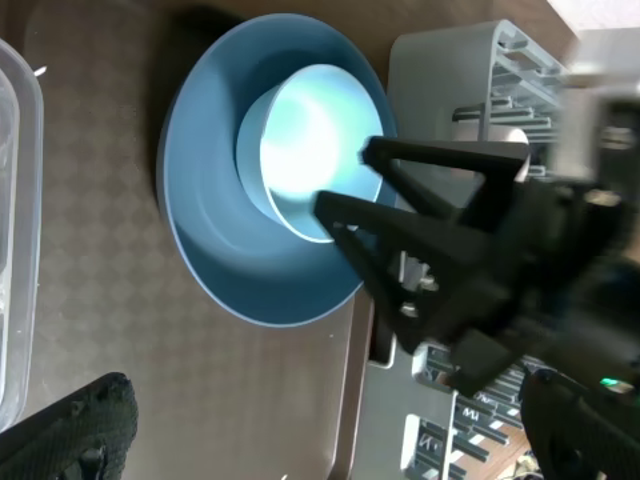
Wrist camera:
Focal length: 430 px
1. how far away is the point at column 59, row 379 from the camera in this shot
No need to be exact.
About 25 cm.
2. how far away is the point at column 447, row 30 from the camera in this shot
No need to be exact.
About 38 cm.
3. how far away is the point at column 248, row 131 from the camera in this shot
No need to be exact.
About 28 cm.
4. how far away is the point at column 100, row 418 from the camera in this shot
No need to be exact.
About 8 cm.
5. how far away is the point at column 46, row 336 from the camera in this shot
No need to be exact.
About 24 cm.
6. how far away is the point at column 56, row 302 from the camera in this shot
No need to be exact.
About 24 cm.
